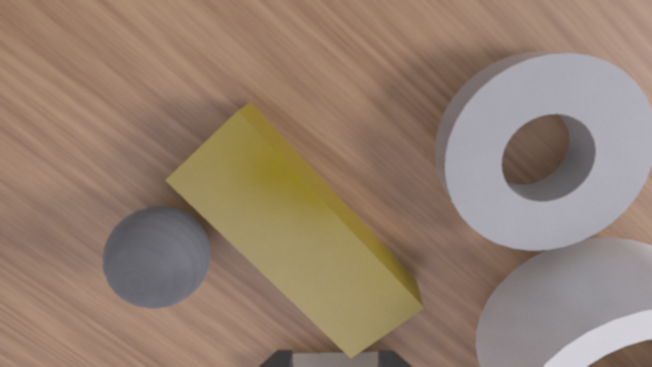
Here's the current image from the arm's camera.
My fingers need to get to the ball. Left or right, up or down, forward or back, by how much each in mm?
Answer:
left: 63 mm, up: 15 mm, forward: 35 mm
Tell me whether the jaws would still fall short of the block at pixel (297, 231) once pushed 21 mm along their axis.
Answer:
yes
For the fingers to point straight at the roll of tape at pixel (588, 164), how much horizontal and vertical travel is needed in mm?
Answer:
right: 90 mm, up: 45 mm
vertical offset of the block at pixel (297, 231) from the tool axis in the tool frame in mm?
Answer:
up: 19 mm
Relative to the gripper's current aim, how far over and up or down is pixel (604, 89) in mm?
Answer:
right: 89 mm, up: 72 mm
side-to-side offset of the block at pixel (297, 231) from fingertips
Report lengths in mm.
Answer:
left: 14 mm
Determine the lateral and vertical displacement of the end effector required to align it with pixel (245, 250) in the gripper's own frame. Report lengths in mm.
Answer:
left: 35 mm, up: 11 mm
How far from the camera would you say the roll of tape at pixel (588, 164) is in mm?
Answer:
~153 mm
